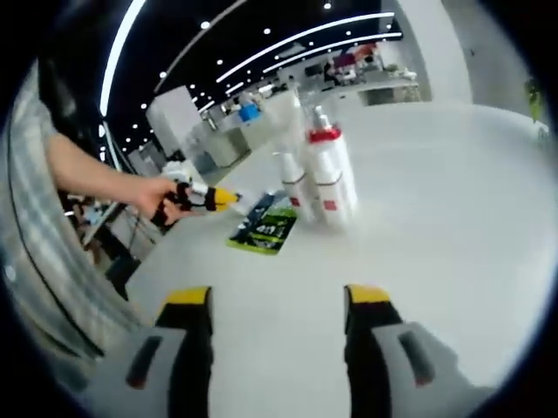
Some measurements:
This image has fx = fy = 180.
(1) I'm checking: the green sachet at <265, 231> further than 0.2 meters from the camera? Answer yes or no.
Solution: yes
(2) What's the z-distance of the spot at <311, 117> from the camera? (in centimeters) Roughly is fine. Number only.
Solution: 19
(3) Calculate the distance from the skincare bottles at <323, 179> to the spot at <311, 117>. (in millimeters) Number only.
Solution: 74
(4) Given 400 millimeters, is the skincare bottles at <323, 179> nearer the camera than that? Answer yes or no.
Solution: yes
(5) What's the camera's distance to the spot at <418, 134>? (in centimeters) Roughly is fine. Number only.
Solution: 39
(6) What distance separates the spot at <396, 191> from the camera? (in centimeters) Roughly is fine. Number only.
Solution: 26
